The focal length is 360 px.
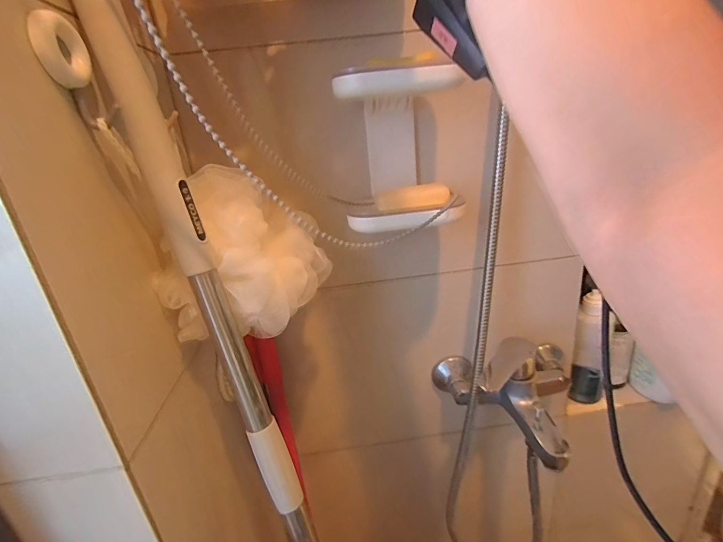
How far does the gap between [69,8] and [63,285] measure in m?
0.193

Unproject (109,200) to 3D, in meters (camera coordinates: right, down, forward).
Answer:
(-0.189, -0.053, 0.273)

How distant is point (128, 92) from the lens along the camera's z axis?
26.2cm

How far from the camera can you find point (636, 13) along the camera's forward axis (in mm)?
139

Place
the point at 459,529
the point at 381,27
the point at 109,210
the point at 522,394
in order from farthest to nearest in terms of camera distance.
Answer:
the point at 459,529 > the point at 522,394 > the point at 381,27 > the point at 109,210

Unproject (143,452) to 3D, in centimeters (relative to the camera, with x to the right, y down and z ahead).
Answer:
(-16.6, 13.8, 27.8)

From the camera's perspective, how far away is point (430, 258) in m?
0.506

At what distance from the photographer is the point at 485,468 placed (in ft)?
2.218

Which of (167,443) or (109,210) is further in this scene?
(167,443)

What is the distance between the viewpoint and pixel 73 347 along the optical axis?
0.223 m

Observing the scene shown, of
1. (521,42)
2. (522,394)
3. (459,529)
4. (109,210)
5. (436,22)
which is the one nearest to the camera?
(521,42)

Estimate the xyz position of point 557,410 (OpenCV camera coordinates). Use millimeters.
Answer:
(337, 239, 624)

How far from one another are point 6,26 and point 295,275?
0.244 m

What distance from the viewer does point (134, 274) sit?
296 mm

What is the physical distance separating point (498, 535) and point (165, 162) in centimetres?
81.8

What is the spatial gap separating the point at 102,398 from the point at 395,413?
47.3 centimetres

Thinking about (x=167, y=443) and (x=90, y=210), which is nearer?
(x=90, y=210)

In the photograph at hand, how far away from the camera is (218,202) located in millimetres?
316

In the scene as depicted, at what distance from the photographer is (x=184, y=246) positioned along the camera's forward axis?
11.43 inches

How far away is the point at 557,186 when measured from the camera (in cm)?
18.6

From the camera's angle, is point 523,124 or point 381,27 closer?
point 523,124

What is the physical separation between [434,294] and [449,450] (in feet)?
0.988

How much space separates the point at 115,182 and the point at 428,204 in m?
0.281
